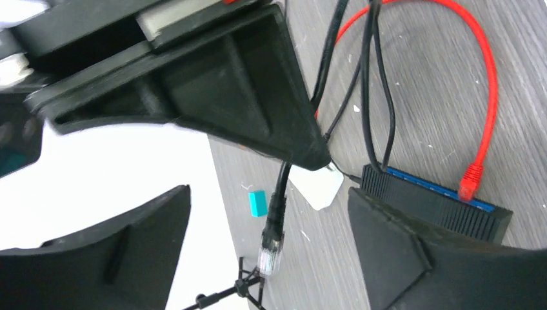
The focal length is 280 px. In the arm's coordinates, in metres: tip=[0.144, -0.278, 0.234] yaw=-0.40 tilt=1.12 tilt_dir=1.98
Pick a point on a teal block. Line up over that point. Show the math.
Teal block: at (257, 196)
Where the gripper would land: (276, 188)
Offset right in the image ≈ -0.350 m
Offset up in the image ≈ -0.147 m
Image right, in the arm's axes = (cos(yaw), sin(yaw)) = (cos(-0.40), sin(-0.40)) = (0.921, -0.389)
Image up, in the arm's axes = (-sin(yaw), cos(yaw)) = (0.389, 0.921)
Move = offset right * image right + offset up * image up = -0.350 * (0.921, -0.389) + (-0.147) * (0.389, 0.921) = (-0.380, 0.001) m
Target = tip + move = (0.144, -0.278) + (-0.380, 0.001) = (-0.236, -0.277) m
Distance to move = sqrt((-0.380)^2 + 0.001^2) = 0.380 m
Already lined up (within 0.02 m)? 0.380 >= 0.02, so no
